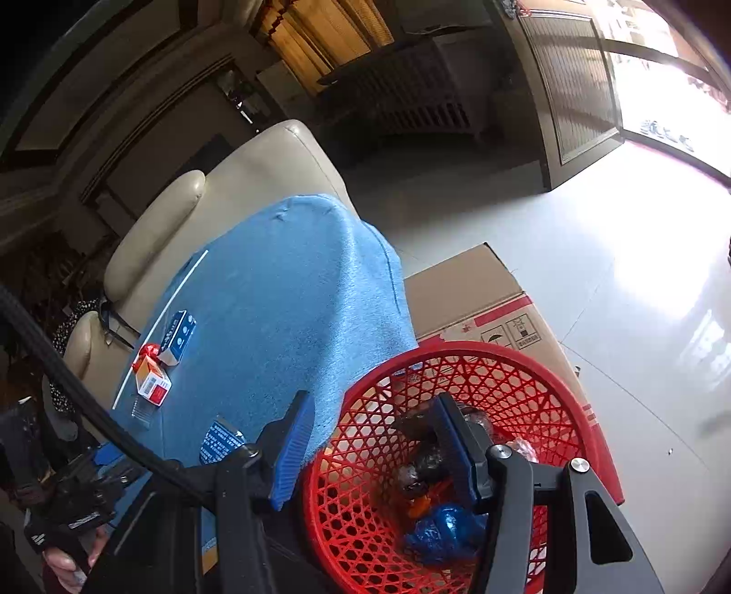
What distance is point (496, 180) from the camera at (cm)? -> 125.0
distance camera the red basket located at (462, 366)
Report lengths in cm. -> 24.4
Where in the image do you see a blue wrapper, and how far from the camera (in cm)? -> (446, 533), 19.6 cm
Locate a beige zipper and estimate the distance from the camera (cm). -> No beige zipper in view.
